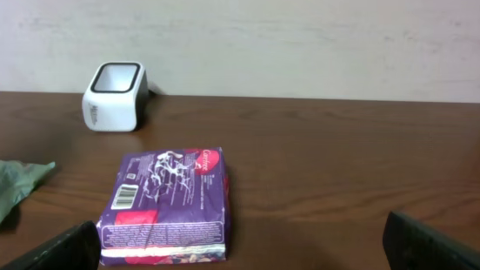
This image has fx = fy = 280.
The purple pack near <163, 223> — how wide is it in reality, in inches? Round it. About 4 inches.
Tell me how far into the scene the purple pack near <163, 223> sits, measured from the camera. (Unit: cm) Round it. Looks like 24 centimeters.
